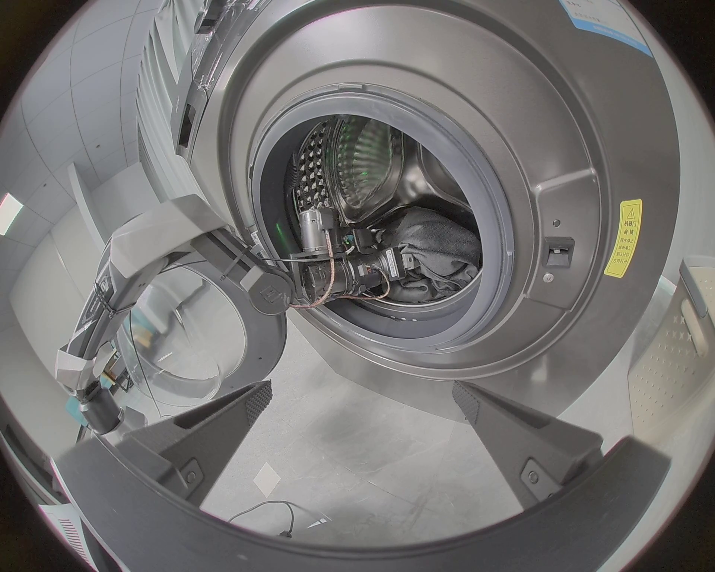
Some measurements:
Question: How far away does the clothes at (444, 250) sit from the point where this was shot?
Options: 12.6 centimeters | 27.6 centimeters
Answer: 27.6 centimeters

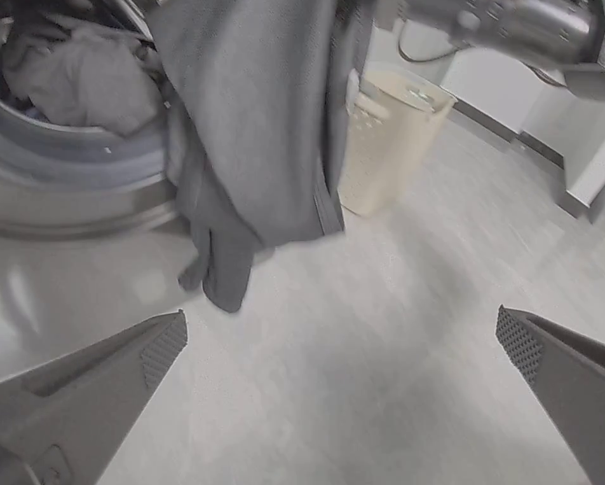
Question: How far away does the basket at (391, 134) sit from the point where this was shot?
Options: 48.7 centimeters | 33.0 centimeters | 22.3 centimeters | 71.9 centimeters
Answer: 71.9 centimeters

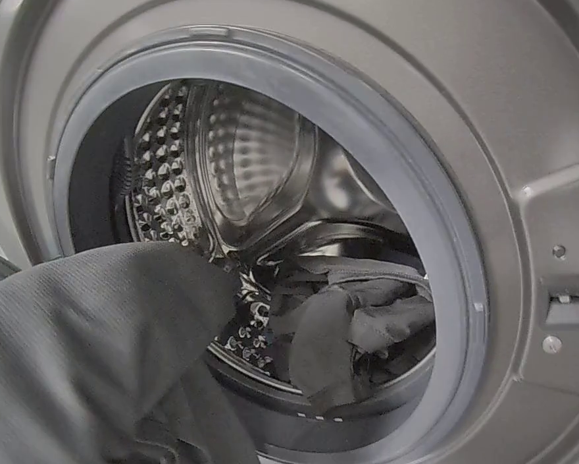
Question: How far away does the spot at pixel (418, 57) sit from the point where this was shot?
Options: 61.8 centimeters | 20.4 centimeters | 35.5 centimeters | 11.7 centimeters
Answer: 11.7 centimeters

